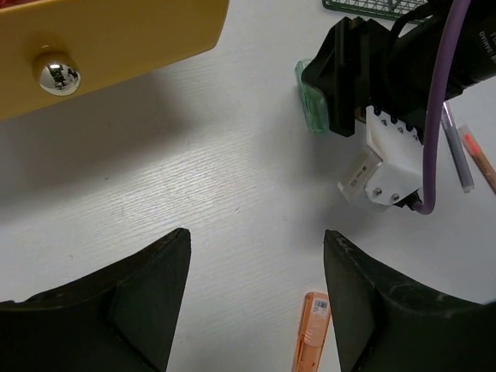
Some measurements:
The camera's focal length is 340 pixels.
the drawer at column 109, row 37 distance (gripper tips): 14.1 centimeters
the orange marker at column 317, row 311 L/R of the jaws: Right
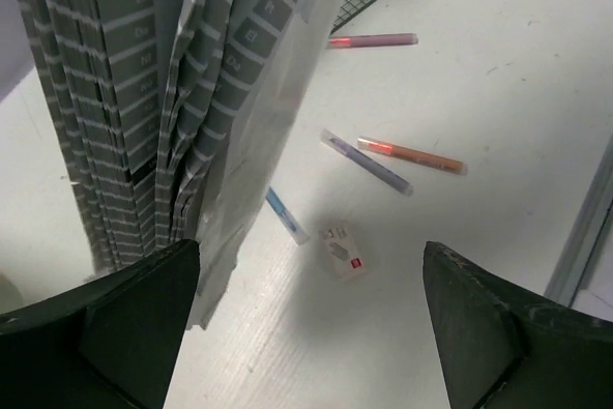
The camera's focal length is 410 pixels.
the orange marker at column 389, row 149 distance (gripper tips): 31.3 centimeters
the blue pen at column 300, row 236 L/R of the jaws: Left
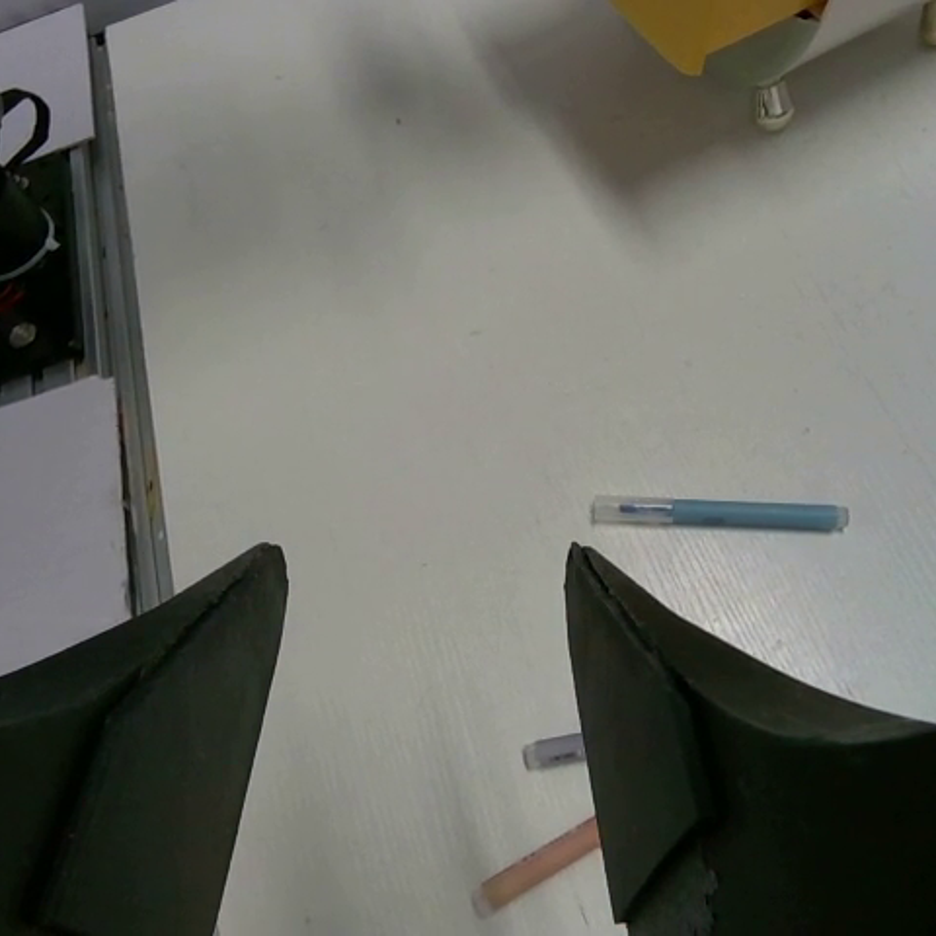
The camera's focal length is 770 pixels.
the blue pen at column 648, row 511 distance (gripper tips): 24.8 centimeters
